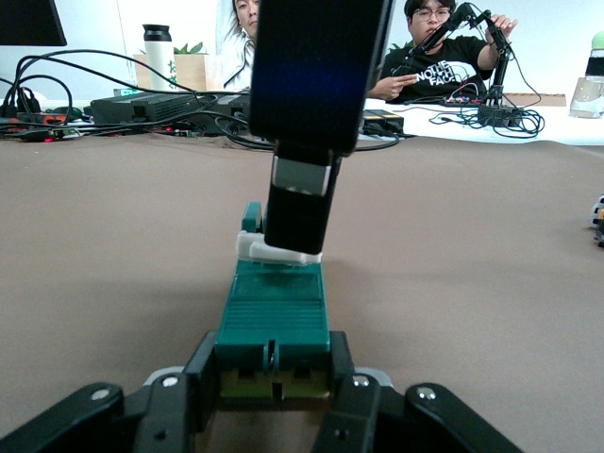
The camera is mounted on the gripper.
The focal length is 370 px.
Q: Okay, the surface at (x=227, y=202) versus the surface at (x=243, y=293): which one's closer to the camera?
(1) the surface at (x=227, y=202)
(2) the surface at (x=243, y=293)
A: 2
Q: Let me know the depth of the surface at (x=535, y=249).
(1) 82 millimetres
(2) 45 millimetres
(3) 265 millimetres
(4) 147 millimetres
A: 3
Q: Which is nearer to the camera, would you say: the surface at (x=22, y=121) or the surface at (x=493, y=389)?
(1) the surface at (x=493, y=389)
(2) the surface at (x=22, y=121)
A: 1
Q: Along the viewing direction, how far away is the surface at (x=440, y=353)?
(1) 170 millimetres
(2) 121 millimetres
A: 1
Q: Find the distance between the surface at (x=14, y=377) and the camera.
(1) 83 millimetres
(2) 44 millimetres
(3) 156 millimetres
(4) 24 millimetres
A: 3
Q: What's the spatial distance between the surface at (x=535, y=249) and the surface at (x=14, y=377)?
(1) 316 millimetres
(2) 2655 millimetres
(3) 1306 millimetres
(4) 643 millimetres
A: 1
